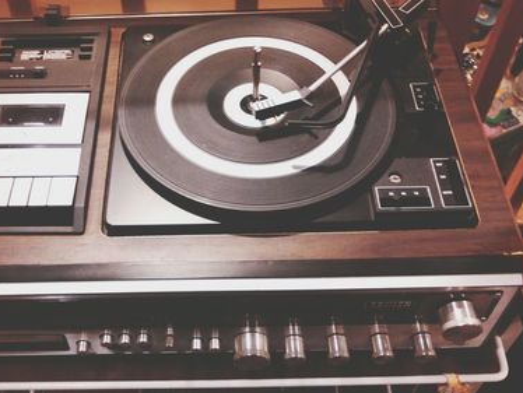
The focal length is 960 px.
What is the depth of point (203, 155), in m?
0.934
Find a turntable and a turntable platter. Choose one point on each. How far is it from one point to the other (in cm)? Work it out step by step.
Turntable: at (284, 148), depth ≈ 94.0 cm
Turntable platter: at (227, 137), depth ≈ 95.0 cm
Gap across the image ≈ 5.7 cm
Depth gap = 95.0 - 94.0 = 1.0 cm
Straight-line distance = √(gap across the image² + depth gap²) = √(5.7² + 1.0²) = 5.8 cm
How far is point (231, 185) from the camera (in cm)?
91.2
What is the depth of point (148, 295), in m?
0.892
